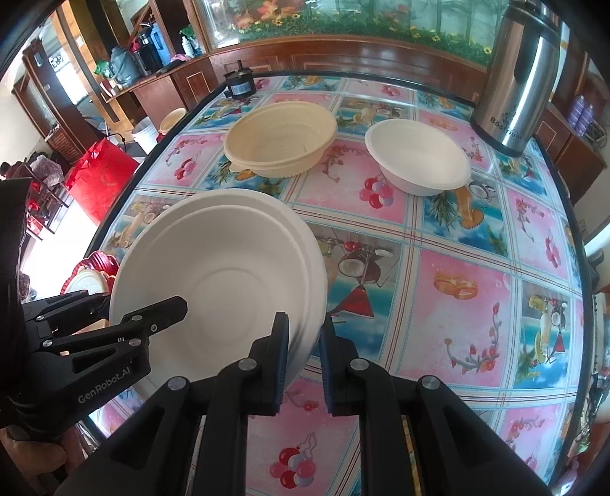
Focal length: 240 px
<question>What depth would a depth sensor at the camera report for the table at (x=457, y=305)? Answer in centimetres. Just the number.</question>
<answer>18.9</answer>
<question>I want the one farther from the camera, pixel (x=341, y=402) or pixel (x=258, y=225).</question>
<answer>pixel (x=258, y=225)</answer>
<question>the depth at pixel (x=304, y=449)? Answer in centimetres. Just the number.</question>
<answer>15.3</answer>
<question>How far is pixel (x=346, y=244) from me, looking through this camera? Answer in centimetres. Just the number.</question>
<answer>23.0</answer>
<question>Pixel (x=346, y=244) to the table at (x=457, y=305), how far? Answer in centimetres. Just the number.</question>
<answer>12.9</answer>
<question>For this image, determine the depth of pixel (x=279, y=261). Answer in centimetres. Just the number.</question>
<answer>15.7</answer>
